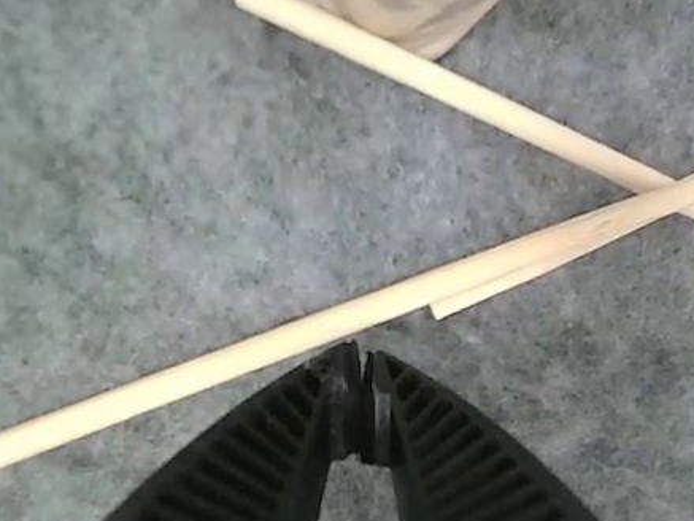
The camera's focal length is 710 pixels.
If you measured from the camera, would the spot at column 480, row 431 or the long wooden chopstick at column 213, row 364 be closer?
The spot at column 480, row 431
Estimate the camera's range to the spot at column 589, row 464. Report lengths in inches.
6.0 inches
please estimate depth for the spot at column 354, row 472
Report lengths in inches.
5.7 inches
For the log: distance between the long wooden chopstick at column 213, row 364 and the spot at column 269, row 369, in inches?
0.4 inches
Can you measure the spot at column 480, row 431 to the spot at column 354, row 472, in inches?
1.7 inches
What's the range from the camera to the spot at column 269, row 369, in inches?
5.5 inches
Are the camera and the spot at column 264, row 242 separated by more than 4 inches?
Yes
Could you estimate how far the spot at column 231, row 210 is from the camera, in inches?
5.4 inches
